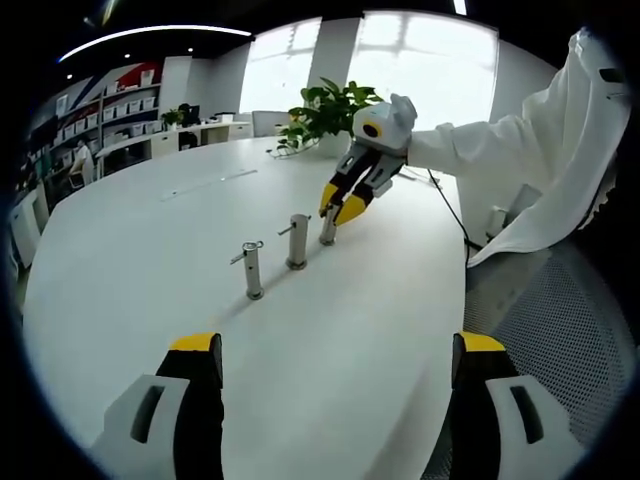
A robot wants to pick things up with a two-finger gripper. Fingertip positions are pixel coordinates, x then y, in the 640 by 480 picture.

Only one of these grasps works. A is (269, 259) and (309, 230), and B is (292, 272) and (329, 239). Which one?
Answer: A

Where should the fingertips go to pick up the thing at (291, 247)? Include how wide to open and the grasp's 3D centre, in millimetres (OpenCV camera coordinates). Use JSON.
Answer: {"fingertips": [[274, 237], [319, 247]], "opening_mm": 55, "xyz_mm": [-42, -2, 242]}

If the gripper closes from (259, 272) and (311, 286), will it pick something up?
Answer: No

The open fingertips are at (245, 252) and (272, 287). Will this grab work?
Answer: Yes

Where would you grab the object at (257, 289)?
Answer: [[232, 291], [266, 256]]

